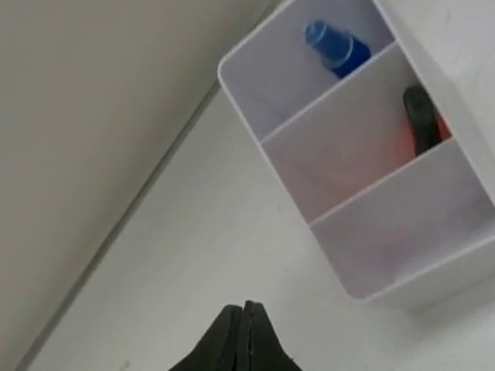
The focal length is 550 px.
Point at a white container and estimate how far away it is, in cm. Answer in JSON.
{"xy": [410, 231], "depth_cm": 33.4}
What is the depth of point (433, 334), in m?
0.34
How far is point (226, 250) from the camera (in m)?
0.47
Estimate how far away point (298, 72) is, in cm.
32.2
